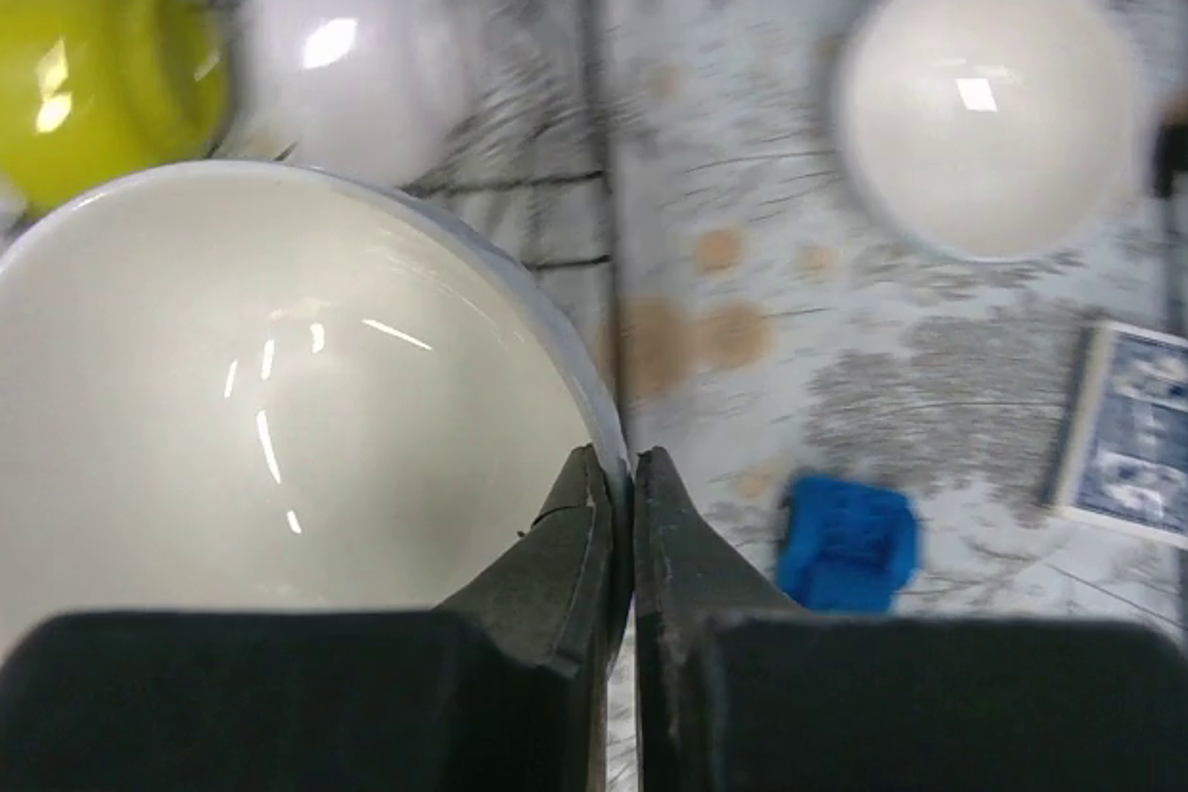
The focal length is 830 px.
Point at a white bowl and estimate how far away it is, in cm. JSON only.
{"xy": [989, 85], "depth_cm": 33.8}
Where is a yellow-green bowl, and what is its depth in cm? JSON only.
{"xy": [64, 43], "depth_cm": 26.2}
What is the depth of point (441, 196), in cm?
37.4
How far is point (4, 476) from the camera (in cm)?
14.2
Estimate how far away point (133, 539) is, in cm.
16.0
